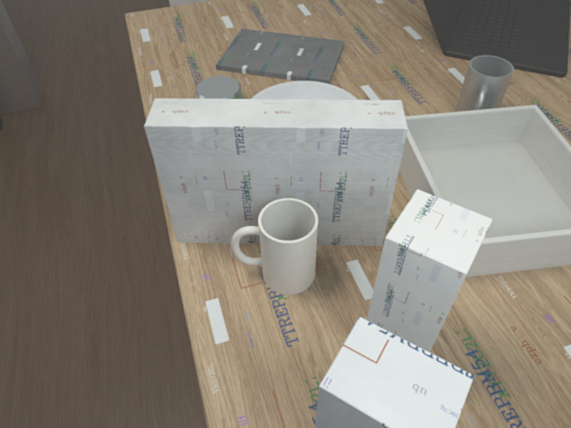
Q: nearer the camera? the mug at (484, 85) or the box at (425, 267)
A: The box.
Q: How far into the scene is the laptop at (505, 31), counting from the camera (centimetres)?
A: 103 cm.
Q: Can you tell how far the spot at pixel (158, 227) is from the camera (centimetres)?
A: 174 cm.
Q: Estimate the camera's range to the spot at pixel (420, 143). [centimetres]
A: 77 cm.
